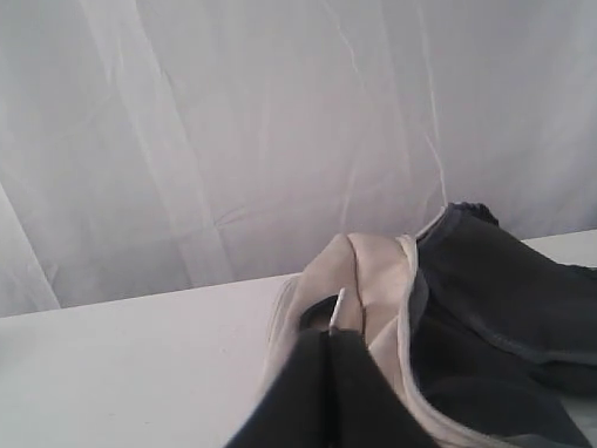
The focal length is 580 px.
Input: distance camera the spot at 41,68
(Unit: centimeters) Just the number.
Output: 64.7
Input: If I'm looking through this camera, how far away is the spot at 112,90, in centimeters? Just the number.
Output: 65.2
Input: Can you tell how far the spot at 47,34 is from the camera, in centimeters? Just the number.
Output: 62.9
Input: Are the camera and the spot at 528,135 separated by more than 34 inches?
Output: No
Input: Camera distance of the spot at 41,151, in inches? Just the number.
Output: 27.3
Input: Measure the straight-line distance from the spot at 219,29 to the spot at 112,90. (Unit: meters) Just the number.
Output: 0.144
